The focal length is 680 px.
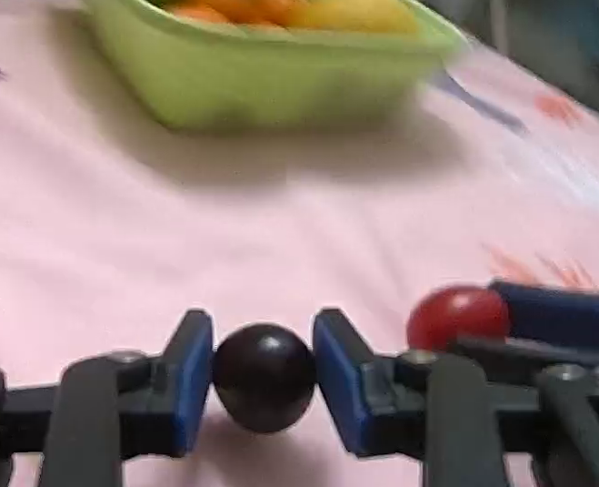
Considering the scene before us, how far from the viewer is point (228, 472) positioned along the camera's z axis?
15.5cm

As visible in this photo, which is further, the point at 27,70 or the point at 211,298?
the point at 27,70

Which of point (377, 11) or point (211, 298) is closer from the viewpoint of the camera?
point (211, 298)

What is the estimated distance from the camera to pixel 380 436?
0.350 feet

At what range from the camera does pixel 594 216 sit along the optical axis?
32.2 centimetres

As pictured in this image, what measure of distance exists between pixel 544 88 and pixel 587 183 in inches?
5.12

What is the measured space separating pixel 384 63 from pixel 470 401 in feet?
0.706

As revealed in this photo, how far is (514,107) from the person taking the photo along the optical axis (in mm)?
407

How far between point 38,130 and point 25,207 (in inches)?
1.81

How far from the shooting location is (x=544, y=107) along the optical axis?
1.385 ft

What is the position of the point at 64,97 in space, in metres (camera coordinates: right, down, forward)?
(-0.097, -0.059, 0.261)

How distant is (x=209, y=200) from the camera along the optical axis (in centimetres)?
23.7

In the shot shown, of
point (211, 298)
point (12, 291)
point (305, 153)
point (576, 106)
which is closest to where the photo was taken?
point (12, 291)

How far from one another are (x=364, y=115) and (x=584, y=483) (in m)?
0.251

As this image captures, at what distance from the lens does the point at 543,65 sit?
2.061ft

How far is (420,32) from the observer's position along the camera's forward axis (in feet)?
1.064

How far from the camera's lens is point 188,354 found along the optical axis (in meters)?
0.122

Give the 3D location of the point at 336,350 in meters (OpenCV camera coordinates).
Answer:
(0.007, 0.021, 0.129)

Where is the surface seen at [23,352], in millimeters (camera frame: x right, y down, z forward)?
(-69, 29, 160)

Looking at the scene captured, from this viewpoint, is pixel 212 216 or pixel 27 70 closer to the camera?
pixel 212 216

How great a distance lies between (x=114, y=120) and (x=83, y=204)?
5.7cm

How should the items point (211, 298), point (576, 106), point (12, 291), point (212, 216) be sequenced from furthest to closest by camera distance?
point (576, 106) → point (212, 216) → point (211, 298) → point (12, 291)

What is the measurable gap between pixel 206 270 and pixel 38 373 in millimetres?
67
